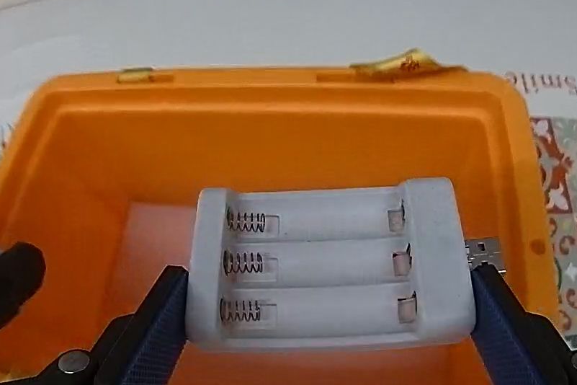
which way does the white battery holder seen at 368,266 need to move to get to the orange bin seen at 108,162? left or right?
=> Left.
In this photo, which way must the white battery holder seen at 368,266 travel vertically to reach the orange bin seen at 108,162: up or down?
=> Up.
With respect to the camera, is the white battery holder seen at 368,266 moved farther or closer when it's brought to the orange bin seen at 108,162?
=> Farther.
